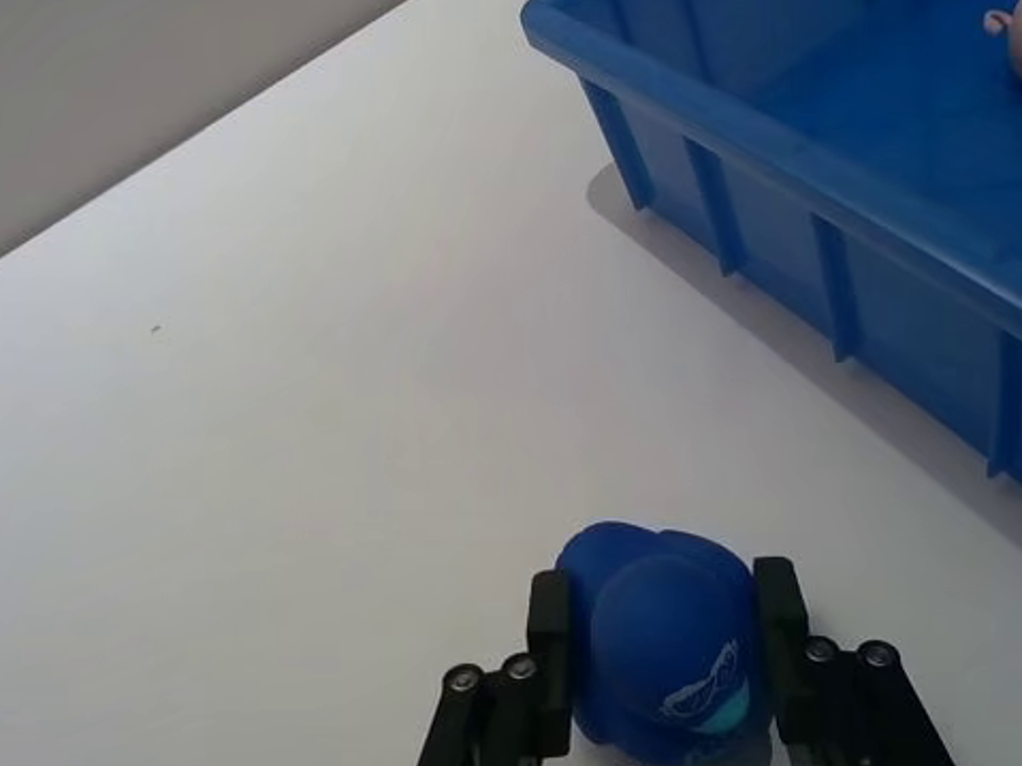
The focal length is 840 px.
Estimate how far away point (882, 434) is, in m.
0.20
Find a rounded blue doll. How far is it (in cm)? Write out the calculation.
Location: (664, 653)
Edges: (577, 658), (759, 636)
Apparent size = √((759 − 577)² + (658 − 636)²) = 183 px
Real size ≈ 3.5 cm
Depth = focal length × real size ÷ apparent size = 840 × 3.5 ÷ 183 = 16.1 cm
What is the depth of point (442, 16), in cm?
42.9
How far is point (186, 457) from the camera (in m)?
0.27
